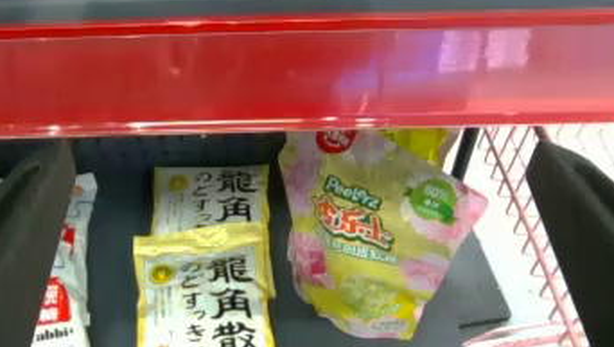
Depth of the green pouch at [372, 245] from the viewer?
approximately 46.7 centimeters
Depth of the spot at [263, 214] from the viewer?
approximately 59.7 centimeters
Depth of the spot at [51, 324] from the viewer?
approximately 47.8 centimeters
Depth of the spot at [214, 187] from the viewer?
approximately 61.5 centimeters
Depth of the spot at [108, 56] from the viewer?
approximately 19.7 centimeters
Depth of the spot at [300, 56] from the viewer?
approximately 20.5 centimeters
